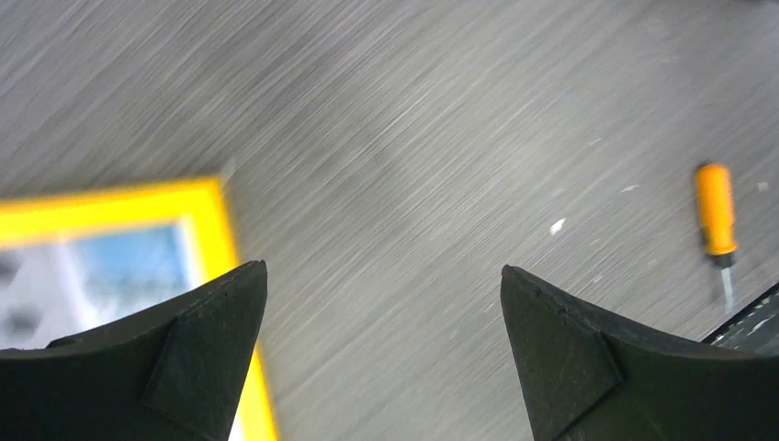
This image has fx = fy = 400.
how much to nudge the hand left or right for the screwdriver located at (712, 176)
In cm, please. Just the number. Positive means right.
25.0
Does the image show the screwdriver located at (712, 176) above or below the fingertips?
above
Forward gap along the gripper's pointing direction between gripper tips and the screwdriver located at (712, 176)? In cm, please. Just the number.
13.7
